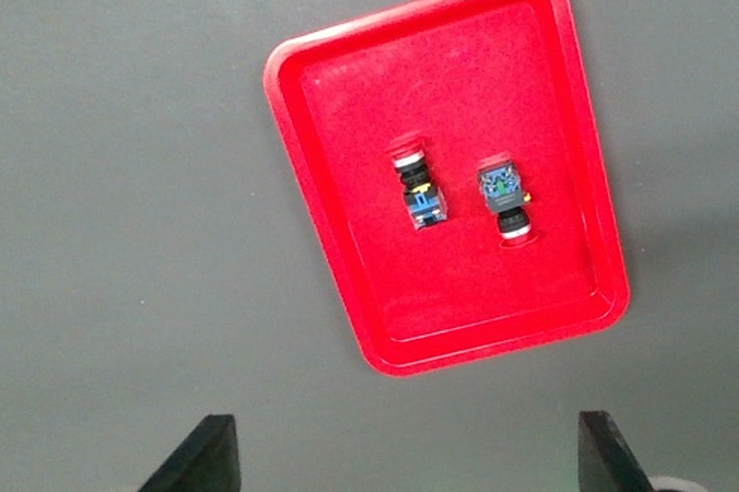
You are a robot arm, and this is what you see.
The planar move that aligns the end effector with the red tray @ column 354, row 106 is 7.4 cm left and 14.2 cm up.
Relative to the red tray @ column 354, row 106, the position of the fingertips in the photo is lower.
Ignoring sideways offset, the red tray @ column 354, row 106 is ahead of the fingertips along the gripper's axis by 37.7 cm.
